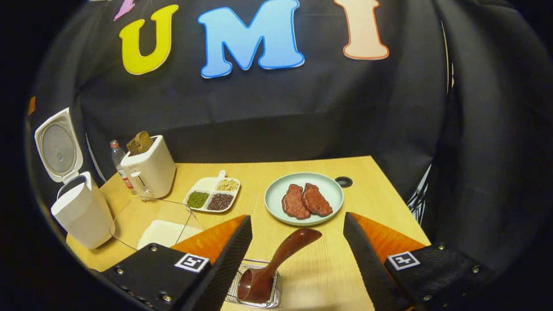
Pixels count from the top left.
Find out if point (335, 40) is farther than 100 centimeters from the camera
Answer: No
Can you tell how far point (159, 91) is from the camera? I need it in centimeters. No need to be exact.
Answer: 55 centimeters
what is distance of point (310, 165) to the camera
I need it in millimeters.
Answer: 601 millimeters
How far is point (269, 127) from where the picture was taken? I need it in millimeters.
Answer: 594 millimeters
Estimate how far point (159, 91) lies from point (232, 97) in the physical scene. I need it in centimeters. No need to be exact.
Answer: 31 centimeters
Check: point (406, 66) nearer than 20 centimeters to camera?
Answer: No
